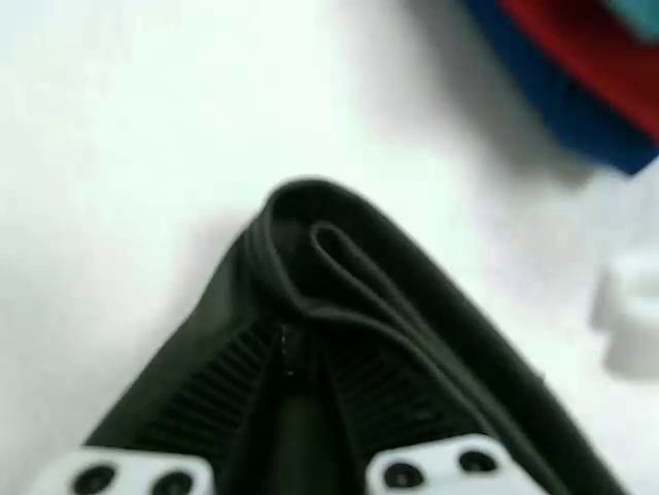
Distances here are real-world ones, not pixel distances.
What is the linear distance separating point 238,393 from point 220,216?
5.2cm

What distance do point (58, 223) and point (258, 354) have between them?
0.072 metres

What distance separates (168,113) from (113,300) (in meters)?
0.054

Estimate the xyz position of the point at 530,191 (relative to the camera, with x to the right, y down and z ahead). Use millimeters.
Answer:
(57, -13, 125)

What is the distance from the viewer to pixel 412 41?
0.418 feet

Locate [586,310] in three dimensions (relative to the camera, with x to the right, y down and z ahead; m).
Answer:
(0.070, 0.018, 0.123)

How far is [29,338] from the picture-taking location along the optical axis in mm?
130

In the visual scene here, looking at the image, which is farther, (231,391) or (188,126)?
(188,126)

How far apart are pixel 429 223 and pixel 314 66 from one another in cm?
5.3

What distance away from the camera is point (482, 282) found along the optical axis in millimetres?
125

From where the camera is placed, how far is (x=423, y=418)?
0.285 ft

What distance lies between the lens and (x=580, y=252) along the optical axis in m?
0.124

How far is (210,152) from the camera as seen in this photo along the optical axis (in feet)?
0.426

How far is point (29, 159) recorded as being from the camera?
0.433ft

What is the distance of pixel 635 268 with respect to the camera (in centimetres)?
12.3

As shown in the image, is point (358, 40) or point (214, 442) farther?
point (358, 40)

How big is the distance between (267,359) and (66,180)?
0.078m

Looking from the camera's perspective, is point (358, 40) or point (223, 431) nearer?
point (223, 431)

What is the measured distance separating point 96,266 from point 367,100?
3.44 inches

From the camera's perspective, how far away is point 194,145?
0.427 ft

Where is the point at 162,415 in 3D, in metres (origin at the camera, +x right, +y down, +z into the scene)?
(-0.029, 0.032, 0.087)
